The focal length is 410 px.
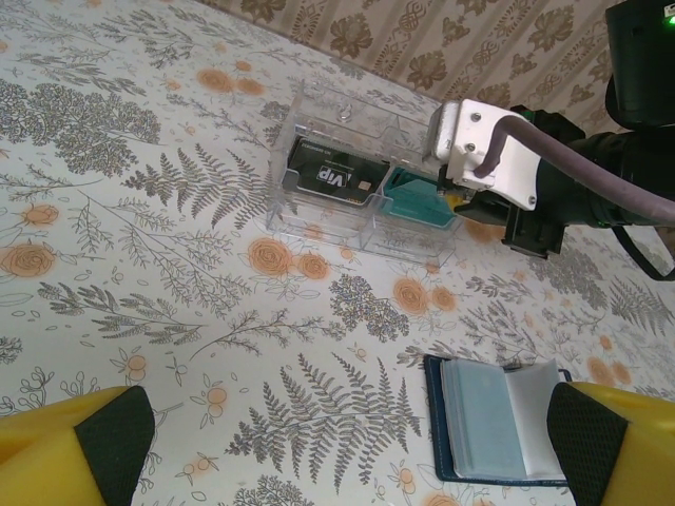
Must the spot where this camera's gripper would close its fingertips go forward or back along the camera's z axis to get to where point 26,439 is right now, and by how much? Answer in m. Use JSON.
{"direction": "back", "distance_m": 0.023}

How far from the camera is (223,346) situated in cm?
30.6

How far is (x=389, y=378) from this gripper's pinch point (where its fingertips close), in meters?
0.271

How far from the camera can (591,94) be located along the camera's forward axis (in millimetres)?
732

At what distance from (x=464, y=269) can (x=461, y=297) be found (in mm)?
43

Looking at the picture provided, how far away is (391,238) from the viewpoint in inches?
17.69

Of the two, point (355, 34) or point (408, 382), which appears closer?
point (408, 382)

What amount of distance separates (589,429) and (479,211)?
250mm

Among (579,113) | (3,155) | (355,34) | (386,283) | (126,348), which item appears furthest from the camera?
(579,113)

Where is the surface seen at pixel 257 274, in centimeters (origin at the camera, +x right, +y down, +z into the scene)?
(-7.1, 1.8, 35.3)

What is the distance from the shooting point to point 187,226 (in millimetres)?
348

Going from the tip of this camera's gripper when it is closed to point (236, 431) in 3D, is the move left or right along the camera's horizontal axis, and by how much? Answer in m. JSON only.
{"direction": "left", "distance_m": 0.073}

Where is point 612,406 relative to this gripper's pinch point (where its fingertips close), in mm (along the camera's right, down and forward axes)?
(49, -6, -18)

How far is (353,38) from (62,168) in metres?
0.470

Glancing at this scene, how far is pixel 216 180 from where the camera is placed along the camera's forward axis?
38.9 cm

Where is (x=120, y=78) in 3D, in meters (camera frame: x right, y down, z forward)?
(-0.221, -0.176, 0.408)

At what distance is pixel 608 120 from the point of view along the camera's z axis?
779 millimetres

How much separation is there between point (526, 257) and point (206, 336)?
0.423m

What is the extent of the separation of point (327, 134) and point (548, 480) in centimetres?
36.7

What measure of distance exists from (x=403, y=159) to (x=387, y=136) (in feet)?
0.094

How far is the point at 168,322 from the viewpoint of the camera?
298mm

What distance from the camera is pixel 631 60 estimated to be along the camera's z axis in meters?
0.204

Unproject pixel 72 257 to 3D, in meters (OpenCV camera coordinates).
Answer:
(-0.194, 0.003, 0.294)

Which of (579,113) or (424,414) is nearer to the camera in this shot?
(424,414)

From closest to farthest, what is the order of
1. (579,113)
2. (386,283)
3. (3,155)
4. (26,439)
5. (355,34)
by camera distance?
1. (26,439)
2. (3,155)
3. (386,283)
4. (355,34)
5. (579,113)

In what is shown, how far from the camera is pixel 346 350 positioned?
34.9 cm
